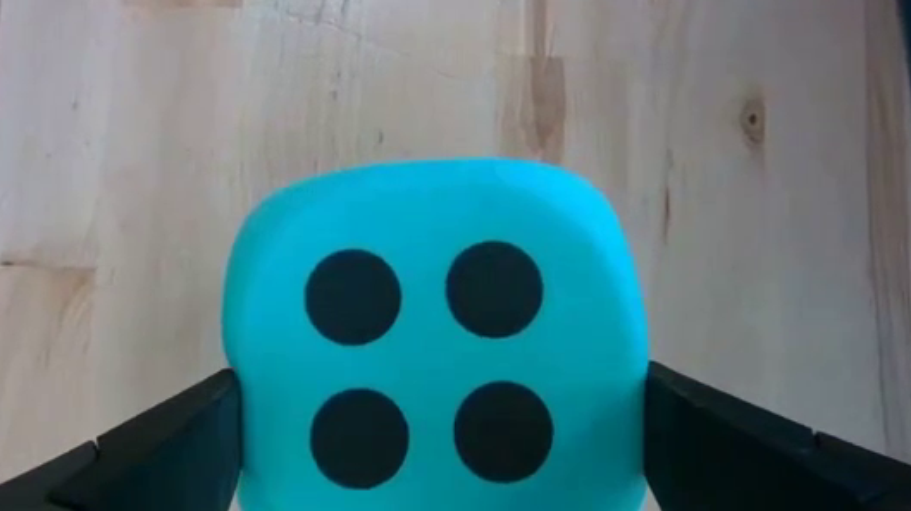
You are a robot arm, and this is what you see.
### Would you say the end effector should go up or down, in its camera view, to point directly at the teal die? Reply in plain English.
In the wrist camera image, pointing straight at the teal die requires the gripper to move up.

